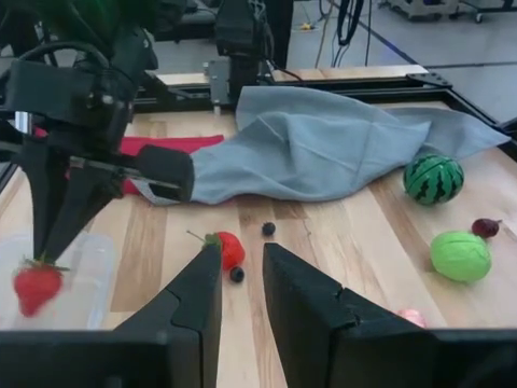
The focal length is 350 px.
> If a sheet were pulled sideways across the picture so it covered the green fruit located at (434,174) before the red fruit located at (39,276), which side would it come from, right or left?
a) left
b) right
b) right
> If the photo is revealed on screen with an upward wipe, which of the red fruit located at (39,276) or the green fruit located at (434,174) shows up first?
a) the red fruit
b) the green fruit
a) the red fruit
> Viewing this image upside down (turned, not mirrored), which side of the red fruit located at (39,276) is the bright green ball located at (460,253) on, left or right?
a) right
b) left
b) left
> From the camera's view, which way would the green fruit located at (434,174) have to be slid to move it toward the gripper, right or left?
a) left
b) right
a) left
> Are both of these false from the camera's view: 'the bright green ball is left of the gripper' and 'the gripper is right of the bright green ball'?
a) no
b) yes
b) yes
